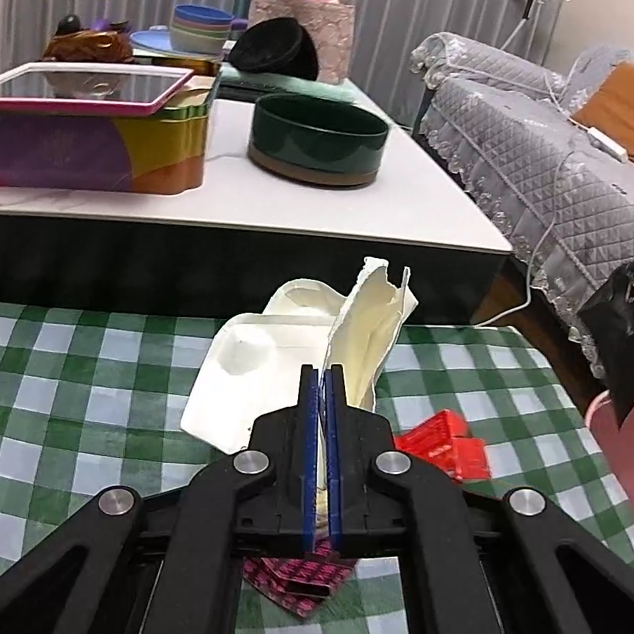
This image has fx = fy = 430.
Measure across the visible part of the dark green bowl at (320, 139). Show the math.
Physical span ≈ 13.5 cm
Edge pixels: (250, 130), (383, 152)
Apparent span = √((383 - 250)² + (152 - 130)²) = 135 px
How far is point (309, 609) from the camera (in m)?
0.187
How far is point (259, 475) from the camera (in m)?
0.075
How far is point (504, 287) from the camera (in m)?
1.162
